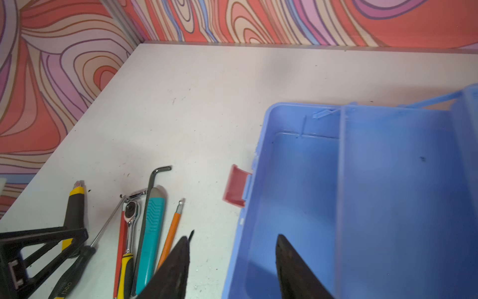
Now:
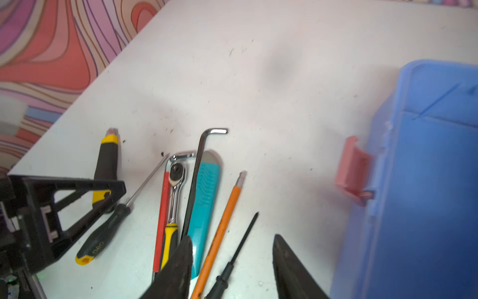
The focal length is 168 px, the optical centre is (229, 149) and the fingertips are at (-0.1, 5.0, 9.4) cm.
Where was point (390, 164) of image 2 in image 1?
[254, 179]
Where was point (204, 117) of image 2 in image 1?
[153, 159]
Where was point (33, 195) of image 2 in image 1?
[3, 254]
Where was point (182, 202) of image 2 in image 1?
[137, 234]
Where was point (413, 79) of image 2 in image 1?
[276, 116]
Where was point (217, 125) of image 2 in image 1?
[163, 164]
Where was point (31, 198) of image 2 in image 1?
[1, 256]
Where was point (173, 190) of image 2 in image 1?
[128, 226]
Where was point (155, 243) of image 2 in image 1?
[115, 273]
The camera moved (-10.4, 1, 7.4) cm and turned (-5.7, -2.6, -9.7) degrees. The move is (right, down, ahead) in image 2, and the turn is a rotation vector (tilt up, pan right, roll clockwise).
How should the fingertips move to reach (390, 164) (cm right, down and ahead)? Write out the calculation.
Match in image 1: (254, 179)
Lens distortion: small
Without the rotation = (254, 179) rotated by (5.7, 2.6, 9.7) degrees = (257, 167)
Shift in x = 257 - 390 = -133 px
Pixels from centre = 257 - 229 = 28 px
Depth = (focal length * move right - pixels from centre * move ahead) / shift = (168 * (-10.4) - 28 * 7.4) / (-133) = (-1747.2 - 207.2) / (-133) = -1954.4 / (-133) = 14.7 cm
Right of the camera = (x - centre x) * depth / focal length = (390 - 229) * 14.7 / 168 = 14.1 cm
Down from the camera = (y - centre y) * depth / focal length = (164 - 149) * 14.7 / 168 = 1.3 cm
From the fingertips = (right, down, depth) - fingertips = (14.1, 1.3, 14.7) - (-0.1, 5.0, 9.4) = (14.2, -3.7, 5.3) cm
Between the fingers? no
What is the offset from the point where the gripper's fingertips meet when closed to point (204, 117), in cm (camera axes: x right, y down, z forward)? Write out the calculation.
Match in image 1: (153, 159)
Lens distortion: small
Without the rotation = (153, 159) rotated by (5.7, 2.6, 9.7) degrees = (163, 130)
Shift in x = 163 - 204 = -41 px
Pixels from centre = 163 - 229 = -66 px
Depth = (focal length * move right - pixels from centre * move ahead) / shift = (168 * (-10.4) - (-66) * 7.4) / (-41) = (-1747.2 - (-488.4)) / (-41) = -1258.8 / (-41) = 30.7 cm
Right of the camera ≈ -4.7 cm
Down from the camera ≈ -5.3 cm
From the fingertips = (right, down, depth) - fingertips = (-4.7, -5.3, 30.7) - (-0.1, 5.0, 9.4) = (-4.6, -10.3, 21.3) cm
Between the fingers? no
